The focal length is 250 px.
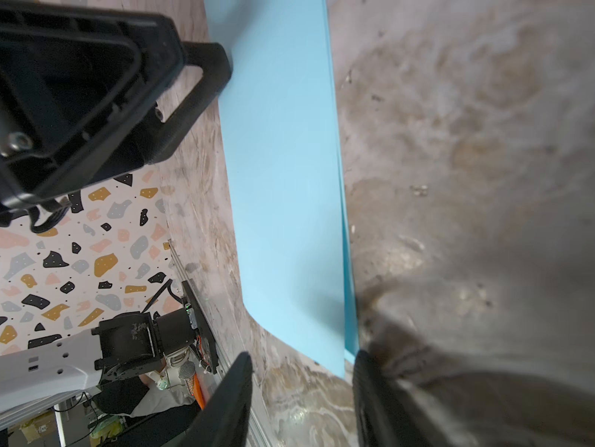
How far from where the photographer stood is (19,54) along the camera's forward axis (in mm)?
94

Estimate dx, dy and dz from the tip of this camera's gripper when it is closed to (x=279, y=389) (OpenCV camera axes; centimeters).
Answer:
(-1.4, 6.4, 9.1)

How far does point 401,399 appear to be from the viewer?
0.084 meters

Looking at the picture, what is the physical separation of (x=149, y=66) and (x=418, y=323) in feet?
0.399

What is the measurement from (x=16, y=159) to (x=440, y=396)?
16.0 centimetres

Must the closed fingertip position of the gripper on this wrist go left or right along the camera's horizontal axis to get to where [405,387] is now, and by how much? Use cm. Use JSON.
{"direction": "right", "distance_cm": 3.4}

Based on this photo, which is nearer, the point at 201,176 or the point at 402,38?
the point at 402,38

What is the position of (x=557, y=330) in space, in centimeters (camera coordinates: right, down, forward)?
(5.0, 1.9, 4.7)

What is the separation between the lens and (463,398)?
0.066 meters

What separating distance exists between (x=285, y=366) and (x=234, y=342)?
13.3 cm

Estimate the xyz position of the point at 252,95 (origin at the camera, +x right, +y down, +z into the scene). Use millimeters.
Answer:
(-21, -58, 121)

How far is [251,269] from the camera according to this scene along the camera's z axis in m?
0.177

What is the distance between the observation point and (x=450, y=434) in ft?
0.234

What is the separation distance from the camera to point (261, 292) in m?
0.171

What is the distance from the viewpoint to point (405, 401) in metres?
0.083

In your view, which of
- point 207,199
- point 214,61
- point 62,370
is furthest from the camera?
point 62,370

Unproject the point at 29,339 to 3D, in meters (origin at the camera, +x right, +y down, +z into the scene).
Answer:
(-0.632, 0.256, 0.607)

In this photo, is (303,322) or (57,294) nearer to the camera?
(303,322)

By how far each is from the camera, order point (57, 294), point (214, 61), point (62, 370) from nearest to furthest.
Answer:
point (214, 61), point (62, 370), point (57, 294)

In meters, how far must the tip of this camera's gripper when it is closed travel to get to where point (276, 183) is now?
0.073

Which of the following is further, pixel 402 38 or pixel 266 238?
pixel 266 238

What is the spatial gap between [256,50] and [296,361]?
15.4 centimetres

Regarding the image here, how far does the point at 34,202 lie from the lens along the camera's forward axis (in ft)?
0.331

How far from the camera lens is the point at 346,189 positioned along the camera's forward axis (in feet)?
0.280

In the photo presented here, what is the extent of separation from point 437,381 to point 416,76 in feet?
0.252

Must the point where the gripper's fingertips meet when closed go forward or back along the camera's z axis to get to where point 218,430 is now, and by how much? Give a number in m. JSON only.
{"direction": "back", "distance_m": 0.033}

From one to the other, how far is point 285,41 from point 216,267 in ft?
0.754
